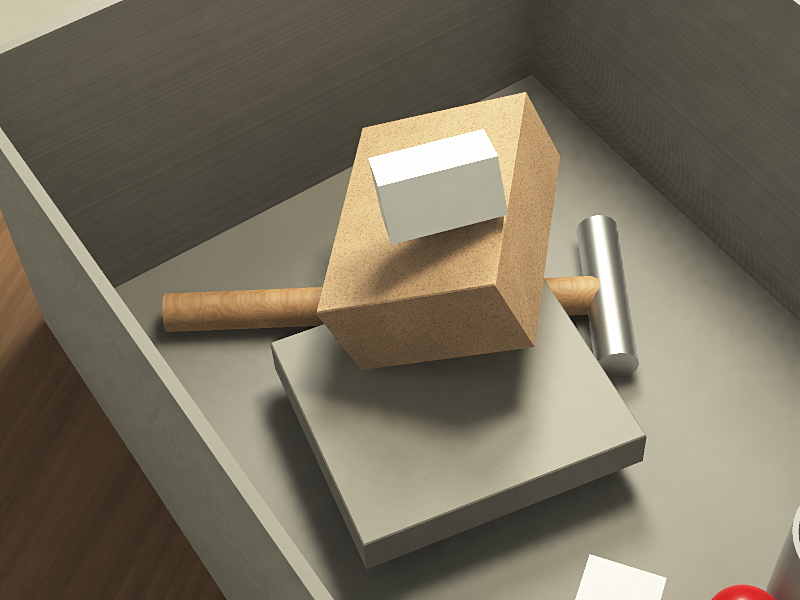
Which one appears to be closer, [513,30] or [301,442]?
[301,442]

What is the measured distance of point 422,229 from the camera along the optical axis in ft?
2.434

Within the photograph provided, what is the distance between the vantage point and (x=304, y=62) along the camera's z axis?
877 mm

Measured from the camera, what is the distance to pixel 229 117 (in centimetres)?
87.1

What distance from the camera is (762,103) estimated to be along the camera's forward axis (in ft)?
2.650

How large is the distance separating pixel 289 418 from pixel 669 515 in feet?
0.767

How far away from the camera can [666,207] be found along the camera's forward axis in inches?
37.12

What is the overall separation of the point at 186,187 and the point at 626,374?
0.993 feet

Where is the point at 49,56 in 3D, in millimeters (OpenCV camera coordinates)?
(-191, -133, 757)

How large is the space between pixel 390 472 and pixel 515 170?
0.599 feet

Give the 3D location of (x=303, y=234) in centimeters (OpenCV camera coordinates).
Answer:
(-6.5, -4.4, 93.9)

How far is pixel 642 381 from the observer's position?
0.857 metres

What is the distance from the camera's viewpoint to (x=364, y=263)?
0.784 m

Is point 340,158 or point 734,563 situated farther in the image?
point 340,158

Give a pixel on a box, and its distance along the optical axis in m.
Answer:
(448, 269), 0.751 m

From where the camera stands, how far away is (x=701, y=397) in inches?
33.41

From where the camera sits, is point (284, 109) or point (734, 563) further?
point (284, 109)

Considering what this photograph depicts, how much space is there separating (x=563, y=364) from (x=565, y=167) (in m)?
0.204
